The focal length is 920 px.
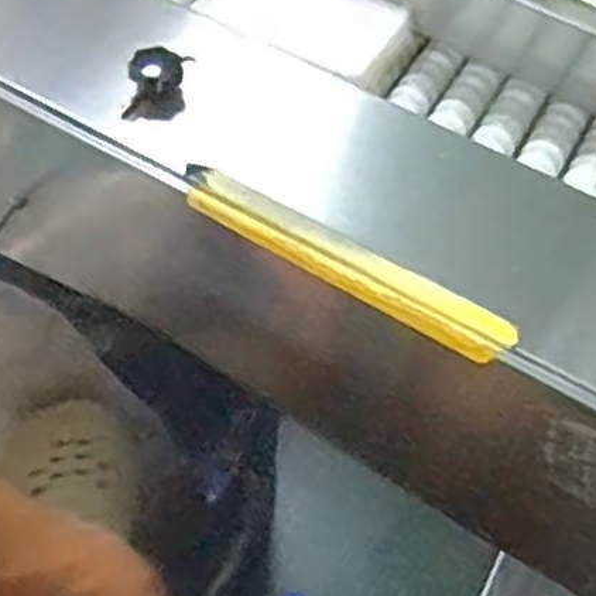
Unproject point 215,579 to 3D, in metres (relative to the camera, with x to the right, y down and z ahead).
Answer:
(-0.077, 0.262, 0.885)

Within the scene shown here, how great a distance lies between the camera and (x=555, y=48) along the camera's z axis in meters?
0.546

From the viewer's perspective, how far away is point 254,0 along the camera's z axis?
0.521 meters

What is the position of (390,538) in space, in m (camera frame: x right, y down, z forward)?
(0.116, 0.299, 1.181)

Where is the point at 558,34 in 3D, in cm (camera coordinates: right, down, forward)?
(15.9, -16.1, 54.9)

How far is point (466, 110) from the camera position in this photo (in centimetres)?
51.4

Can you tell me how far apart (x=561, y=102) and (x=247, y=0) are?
0.192 m

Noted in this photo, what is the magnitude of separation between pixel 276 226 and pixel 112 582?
0.194 metres

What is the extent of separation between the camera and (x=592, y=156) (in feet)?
1.659

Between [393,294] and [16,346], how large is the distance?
42.6cm

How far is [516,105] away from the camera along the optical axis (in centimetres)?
52.3

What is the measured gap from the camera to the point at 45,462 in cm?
71.5

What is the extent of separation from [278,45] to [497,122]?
0.432 ft

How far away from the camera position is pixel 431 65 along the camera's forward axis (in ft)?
1.723

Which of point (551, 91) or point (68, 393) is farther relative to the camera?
point (68, 393)

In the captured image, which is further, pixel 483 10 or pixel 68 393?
pixel 68 393

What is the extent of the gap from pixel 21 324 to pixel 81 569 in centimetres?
33.1

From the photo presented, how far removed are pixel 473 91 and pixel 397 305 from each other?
213mm

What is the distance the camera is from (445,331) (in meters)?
0.359

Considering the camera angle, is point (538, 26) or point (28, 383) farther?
point (28, 383)

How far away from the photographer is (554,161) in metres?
0.501
